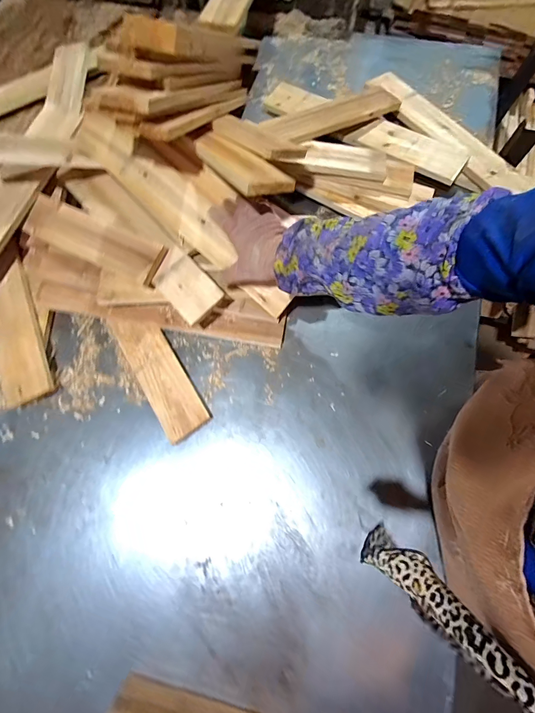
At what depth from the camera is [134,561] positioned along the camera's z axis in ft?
1.70

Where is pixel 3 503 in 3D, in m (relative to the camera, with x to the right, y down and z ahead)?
(-0.437, 0.243, 0.538)

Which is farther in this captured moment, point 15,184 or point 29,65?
point 29,65

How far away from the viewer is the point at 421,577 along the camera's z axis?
251 millimetres

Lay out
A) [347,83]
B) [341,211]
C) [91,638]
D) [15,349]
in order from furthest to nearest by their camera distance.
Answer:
1. [347,83]
2. [341,211]
3. [15,349]
4. [91,638]

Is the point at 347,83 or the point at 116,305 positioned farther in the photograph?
the point at 347,83

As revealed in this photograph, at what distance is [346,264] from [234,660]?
1.914 feet

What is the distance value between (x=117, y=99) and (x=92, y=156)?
206 mm

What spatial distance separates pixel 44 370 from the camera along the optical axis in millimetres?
585

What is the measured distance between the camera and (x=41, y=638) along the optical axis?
49.3cm

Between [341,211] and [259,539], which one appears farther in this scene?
[341,211]

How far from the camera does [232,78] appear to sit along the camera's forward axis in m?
0.79

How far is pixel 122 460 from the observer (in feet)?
1.85

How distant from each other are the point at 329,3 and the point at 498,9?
1.14 m

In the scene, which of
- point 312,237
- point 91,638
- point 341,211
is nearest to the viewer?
point 312,237

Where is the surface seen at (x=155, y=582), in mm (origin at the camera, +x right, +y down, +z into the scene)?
(-177, 356, 512)

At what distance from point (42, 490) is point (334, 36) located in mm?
1229

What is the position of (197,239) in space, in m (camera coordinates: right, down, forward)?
(-0.125, -0.209, 0.581)

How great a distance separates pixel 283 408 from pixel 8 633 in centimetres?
54.4

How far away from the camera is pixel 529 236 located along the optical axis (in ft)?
0.73

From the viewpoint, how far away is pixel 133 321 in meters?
0.61

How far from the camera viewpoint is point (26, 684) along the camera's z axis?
0.48 meters

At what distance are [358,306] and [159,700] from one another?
1.964 ft
